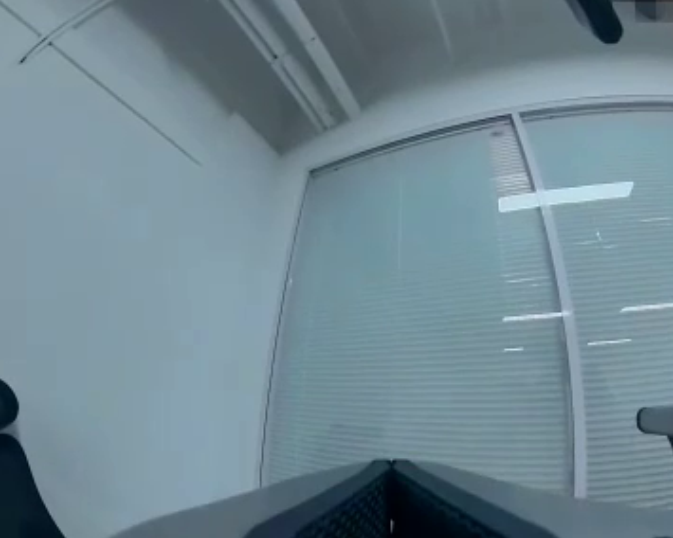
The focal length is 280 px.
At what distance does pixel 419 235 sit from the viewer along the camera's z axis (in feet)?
3.689

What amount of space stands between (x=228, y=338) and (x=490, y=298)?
1.111 metres

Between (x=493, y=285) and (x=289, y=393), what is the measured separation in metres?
0.916

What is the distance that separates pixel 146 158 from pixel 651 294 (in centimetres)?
195.5

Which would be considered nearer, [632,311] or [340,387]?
[632,311]

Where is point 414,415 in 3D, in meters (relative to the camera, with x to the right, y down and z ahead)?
(0.240, 0.469, 0.808)

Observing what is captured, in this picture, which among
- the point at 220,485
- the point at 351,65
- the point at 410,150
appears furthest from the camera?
the point at 351,65

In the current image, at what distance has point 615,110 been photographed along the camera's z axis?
0.854 meters

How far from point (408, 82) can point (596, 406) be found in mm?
1989

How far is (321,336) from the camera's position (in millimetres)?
1174

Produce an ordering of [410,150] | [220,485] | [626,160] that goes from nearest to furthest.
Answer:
1. [626,160]
2. [220,485]
3. [410,150]

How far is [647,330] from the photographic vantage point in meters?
0.513

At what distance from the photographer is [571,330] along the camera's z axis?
647mm

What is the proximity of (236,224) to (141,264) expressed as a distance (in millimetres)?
568

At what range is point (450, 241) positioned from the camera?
3.388ft

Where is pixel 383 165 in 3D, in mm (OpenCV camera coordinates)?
(228, -532, 1444)

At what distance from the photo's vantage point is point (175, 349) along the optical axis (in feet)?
3.502

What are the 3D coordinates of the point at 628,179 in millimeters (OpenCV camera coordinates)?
(1019, -390, 718)

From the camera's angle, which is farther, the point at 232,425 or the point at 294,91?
the point at 294,91

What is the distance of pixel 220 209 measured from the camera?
1.480 m

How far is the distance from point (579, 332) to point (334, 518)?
909 millimetres

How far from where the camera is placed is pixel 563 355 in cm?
63.5

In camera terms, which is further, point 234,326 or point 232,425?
point 234,326
